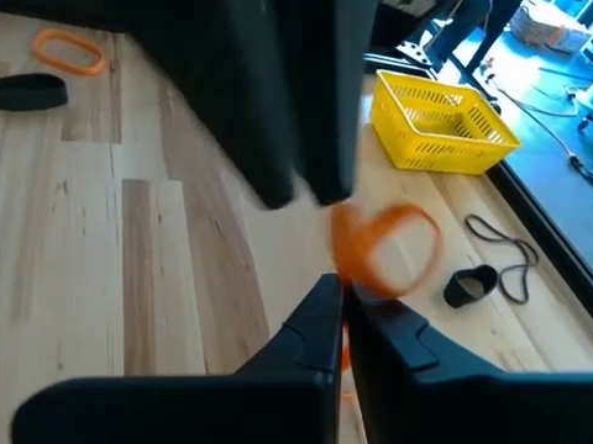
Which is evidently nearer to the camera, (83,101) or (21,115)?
(21,115)

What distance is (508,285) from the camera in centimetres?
36.5

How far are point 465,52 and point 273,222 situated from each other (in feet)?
10.75

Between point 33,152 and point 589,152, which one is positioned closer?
point 33,152

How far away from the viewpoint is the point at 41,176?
0.29 m

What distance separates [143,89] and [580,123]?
3.66m

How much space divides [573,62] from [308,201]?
4968 millimetres

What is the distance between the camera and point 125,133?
0.34 meters

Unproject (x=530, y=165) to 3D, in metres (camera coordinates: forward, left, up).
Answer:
(2.424, -1.453, 0.349)

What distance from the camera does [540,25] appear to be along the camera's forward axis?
378.3cm

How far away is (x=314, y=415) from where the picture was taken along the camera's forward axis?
0.114 feet

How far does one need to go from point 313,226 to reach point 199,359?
0.475 feet

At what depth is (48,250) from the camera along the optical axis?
255 millimetres

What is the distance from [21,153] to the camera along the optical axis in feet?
0.97

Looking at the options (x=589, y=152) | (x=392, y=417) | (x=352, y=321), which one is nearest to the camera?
(x=392, y=417)

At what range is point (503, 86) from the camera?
3.12 m

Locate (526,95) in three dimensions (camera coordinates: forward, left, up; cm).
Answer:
(315.6, -186.4, 102.4)
